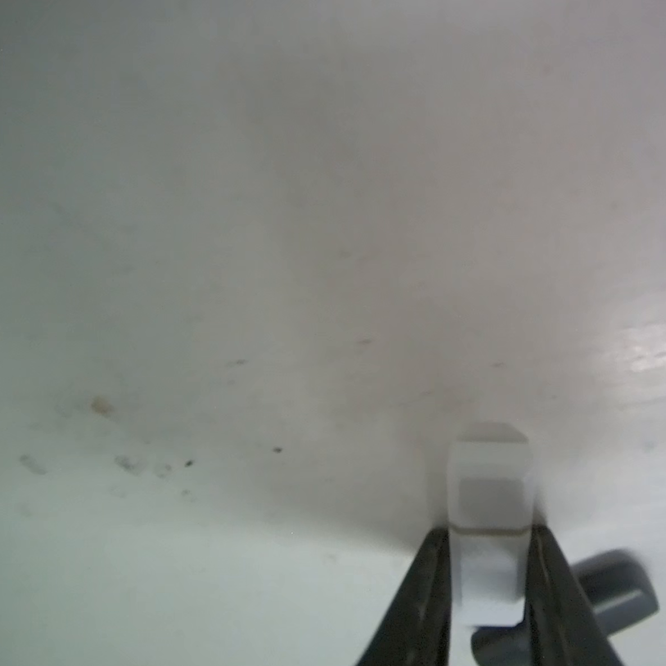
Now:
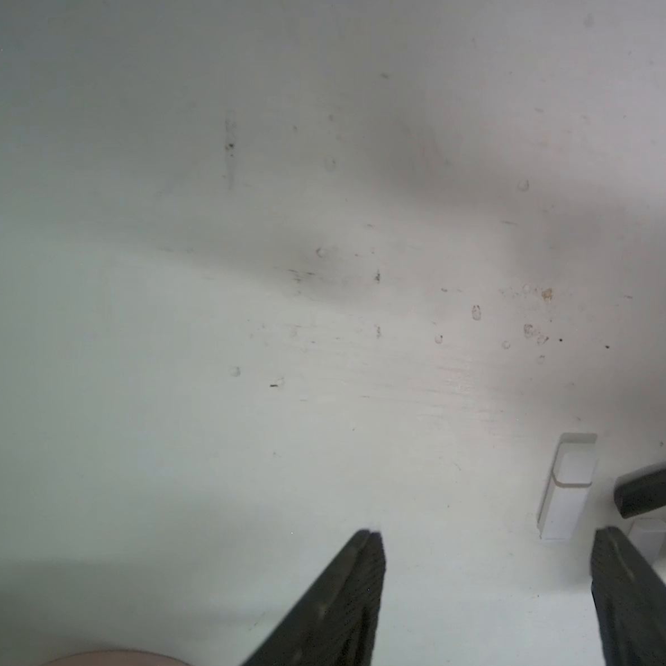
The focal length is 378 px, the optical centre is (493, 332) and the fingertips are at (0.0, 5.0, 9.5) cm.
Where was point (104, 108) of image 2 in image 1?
out of view
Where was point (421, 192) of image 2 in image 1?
out of view
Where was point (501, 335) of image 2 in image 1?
[96, 482]
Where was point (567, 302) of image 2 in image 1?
[146, 407]
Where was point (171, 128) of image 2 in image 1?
out of view
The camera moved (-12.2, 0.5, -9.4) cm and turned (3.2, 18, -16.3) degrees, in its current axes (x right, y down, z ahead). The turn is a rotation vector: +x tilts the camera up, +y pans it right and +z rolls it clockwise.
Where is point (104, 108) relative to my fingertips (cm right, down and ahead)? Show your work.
In image 1: out of view, so can't triangulate
Depth by eye ≈ 10.1 cm
Right of the camera ≈ -10.5 cm
Down from the camera ≈ -5.6 cm
From the fingertips = (right, down, depth) - fingertips = (-10.5, -5.6, 10.1) - (0.0, 5.0, 9.5) = (-10.5, -10.6, 0.6) cm
Between the fingers? no
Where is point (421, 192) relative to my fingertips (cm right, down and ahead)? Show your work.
In image 1: out of view, so can't triangulate
Depth by eye ≈ 12.2 cm
Right of the camera ≈ -2.3 cm
Down from the camera ≈ -4.2 cm
From the fingertips = (right, down, depth) - fingertips = (-2.3, -4.2, 12.2) - (0.0, 5.0, 9.5) = (-2.3, -9.2, 2.7) cm
Between the fingers? no
